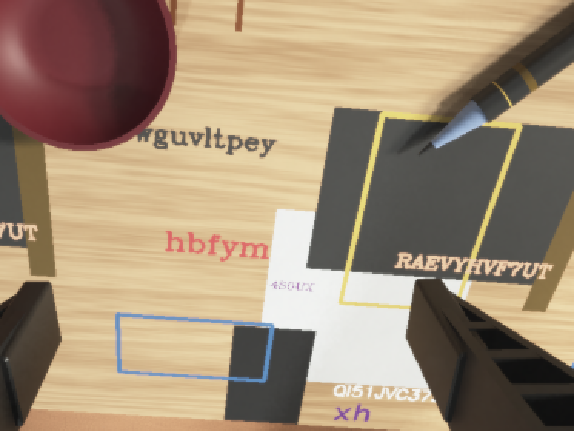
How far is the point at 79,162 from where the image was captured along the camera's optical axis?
11.15 inches

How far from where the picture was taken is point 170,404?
36.0 cm

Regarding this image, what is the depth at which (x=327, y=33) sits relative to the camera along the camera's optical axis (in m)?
0.27

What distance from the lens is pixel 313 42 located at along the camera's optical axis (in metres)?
0.27

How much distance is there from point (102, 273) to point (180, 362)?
7.8cm

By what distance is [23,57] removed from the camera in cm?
25.4

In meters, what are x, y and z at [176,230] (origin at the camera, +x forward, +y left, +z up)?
(0.304, 0.060, -0.008)

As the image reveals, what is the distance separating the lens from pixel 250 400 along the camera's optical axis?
0.36 m

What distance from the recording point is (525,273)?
1.097ft

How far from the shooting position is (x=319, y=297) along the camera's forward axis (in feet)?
1.09

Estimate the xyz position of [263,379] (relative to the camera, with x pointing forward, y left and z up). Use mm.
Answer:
(356, 15, -105)
